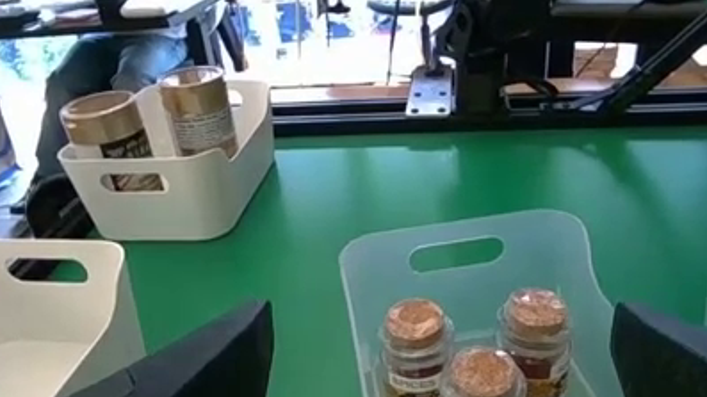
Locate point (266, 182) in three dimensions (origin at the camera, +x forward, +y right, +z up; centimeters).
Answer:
(58.3, -8.7, 1.5)

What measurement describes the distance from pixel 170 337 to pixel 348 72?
2958mm

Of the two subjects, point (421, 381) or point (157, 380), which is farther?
point (421, 381)

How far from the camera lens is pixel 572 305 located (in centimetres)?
32.2

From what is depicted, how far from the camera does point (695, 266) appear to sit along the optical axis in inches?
16.08

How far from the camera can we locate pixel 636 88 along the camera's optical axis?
2.009ft

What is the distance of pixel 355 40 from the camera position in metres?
3.359

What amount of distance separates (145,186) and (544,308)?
12.89 inches

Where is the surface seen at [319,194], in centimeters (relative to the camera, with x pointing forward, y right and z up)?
(55.2, -3.2, 0.3)

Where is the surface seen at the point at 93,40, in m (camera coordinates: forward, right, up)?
(2.151, -0.944, 0.574)

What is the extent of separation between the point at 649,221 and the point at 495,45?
0.261 meters

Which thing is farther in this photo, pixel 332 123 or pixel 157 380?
pixel 332 123

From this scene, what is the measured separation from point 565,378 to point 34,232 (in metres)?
0.476

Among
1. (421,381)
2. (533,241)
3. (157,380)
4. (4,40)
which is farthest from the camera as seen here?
(4,40)

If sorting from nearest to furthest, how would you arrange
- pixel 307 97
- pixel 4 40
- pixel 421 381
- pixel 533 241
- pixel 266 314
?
pixel 266 314 → pixel 421 381 → pixel 533 241 → pixel 307 97 → pixel 4 40

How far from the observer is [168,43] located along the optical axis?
6.863 feet

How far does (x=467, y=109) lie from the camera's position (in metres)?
0.654

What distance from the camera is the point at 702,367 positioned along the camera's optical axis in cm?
7.6

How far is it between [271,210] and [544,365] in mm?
310

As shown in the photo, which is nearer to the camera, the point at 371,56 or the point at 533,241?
the point at 533,241

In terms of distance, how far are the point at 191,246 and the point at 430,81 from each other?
1.294 feet

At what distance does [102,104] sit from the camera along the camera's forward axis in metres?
0.472

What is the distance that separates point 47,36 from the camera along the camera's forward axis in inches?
77.37
